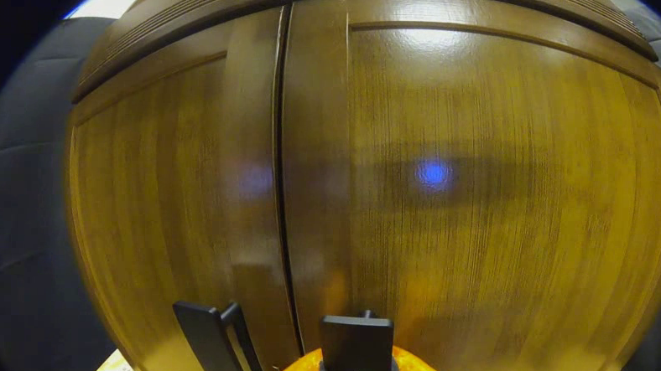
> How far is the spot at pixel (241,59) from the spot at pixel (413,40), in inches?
3 in
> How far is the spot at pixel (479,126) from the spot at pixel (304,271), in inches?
5 in
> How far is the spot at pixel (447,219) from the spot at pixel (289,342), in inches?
5 in
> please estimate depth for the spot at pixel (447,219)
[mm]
It's 121 mm away.
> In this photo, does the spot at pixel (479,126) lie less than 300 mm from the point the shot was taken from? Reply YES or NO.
YES
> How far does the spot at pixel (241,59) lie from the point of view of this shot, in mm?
Somewhere near 127 mm.
